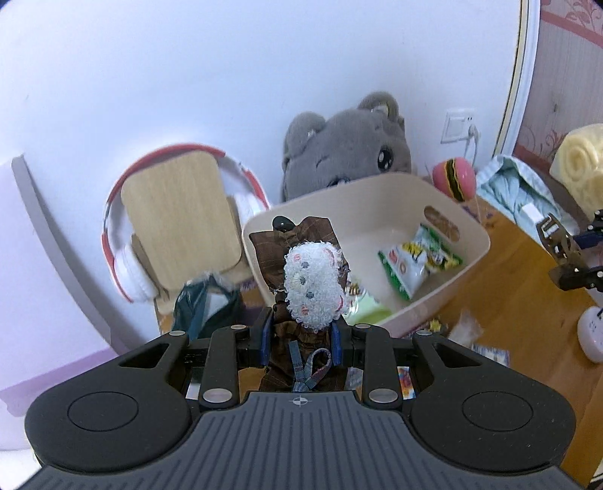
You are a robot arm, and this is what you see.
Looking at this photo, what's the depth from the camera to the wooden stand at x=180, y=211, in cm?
approximately 31.2 cm
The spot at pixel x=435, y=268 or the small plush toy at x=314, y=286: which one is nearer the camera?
the small plush toy at x=314, y=286
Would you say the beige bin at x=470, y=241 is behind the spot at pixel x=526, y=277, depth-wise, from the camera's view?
nope
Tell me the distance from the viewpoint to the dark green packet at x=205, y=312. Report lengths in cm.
approximately 29.1 cm
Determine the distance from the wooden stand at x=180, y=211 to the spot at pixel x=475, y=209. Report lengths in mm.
approximately 553 mm
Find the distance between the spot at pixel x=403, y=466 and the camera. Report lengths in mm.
approximately 40 mm
